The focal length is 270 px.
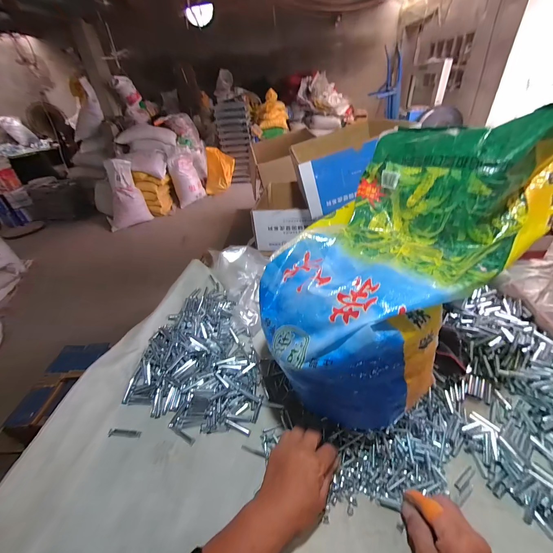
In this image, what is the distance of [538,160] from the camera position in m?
0.399

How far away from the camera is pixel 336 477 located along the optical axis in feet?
1.431

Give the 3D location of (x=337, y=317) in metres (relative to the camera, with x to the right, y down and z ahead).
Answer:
(0.082, 0.055, 0.356)

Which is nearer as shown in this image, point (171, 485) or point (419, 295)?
point (419, 295)

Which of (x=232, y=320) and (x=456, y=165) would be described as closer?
(x=456, y=165)

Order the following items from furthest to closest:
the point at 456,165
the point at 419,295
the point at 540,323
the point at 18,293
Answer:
the point at 18,293 > the point at 540,323 > the point at 456,165 > the point at 419,295

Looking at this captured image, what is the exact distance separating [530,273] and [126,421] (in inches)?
46.74

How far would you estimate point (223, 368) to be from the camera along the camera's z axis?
60.4cm

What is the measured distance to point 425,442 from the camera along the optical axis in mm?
449

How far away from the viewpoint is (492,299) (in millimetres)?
720

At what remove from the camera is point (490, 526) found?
15.68 inches

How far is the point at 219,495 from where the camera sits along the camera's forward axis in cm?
44.0

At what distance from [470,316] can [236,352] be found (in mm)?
589

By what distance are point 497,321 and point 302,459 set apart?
1.873 ft

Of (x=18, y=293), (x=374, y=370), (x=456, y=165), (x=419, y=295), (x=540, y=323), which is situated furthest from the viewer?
(x=18, y=293)

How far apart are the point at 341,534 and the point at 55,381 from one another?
78.3 centimetres

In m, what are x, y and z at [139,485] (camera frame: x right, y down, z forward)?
(-0.229, 0.351, 0.444)

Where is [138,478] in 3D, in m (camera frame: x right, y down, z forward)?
(-0.236, 0.345, 0.454)

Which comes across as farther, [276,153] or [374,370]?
[276,153]

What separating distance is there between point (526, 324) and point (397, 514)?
546 millimetres

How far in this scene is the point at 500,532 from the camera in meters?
0.391

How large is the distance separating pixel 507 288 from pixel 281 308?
0.696 meters

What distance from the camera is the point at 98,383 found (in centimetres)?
53.8
